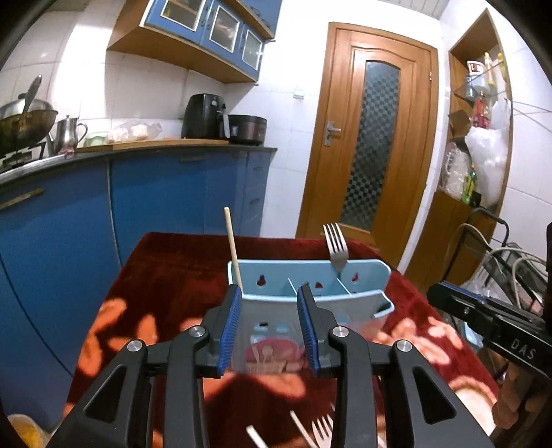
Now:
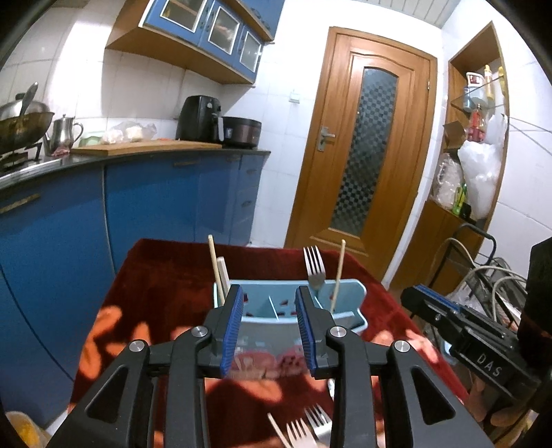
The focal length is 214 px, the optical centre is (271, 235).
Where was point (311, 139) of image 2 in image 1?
[317, 134]
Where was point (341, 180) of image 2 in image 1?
[349, 174]
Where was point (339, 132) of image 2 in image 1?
[344, 126]
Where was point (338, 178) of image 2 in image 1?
[346, 172]
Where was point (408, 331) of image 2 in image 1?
[430, 318]
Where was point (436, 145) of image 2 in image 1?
[442, 136]
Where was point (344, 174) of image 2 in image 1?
[352, 168]
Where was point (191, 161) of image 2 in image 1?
[198, 157]
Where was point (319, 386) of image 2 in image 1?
hidden
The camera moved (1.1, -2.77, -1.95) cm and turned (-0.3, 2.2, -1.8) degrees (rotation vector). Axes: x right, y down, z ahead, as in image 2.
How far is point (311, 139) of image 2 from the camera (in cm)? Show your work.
Match in image 1: (317, 134)
Lens distortion: too large to triangulate
Depth by eye ≈ 138.8 cm
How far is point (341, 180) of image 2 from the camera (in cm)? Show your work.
Match in image 1: (349, 174)
Lens distortion: too large to triangulate
Depth by eye ≈ 143.3 cm
